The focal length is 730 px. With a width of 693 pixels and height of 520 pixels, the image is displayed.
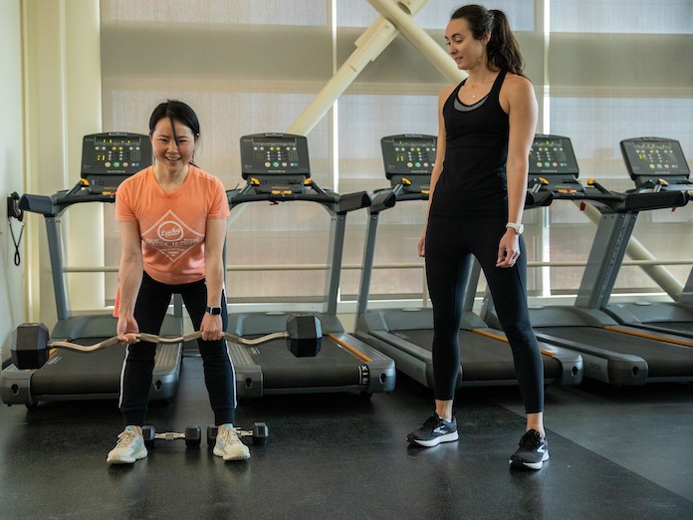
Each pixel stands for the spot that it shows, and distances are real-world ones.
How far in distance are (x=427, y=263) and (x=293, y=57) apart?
11.8 ft

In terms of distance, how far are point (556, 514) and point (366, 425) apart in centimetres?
122

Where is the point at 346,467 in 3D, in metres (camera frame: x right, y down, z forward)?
(0.00, 0.75, 2.61)

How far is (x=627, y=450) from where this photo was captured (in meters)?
2.81

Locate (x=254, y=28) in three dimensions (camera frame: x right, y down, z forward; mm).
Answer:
(-736, -1851, 5806)

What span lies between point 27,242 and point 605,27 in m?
5.05

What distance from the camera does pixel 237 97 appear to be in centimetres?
578

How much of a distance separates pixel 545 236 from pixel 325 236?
75.3 inches

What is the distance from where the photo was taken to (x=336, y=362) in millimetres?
3658

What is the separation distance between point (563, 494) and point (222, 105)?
432cm

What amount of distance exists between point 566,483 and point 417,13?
4.54m

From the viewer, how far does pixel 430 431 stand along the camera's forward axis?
2835mm

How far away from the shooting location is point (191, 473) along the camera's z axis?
2.54 meters

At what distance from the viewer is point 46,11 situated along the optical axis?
533 centimetres

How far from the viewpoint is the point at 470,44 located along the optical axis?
2.53 meters

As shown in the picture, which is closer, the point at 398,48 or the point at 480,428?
the point at 480,428

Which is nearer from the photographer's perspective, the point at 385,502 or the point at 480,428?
the point at 385,502

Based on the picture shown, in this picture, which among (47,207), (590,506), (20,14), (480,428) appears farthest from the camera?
(20,14)

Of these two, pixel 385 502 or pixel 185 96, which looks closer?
pixel 385 502

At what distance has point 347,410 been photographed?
3533 millimetres

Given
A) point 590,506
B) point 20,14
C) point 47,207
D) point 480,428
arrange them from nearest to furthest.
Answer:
point 590,506 < point 480,428 < point 47,207 < point 20,14

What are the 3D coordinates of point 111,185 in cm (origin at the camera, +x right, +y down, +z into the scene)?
(-143, -45, 440)

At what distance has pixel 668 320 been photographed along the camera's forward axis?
5.32m
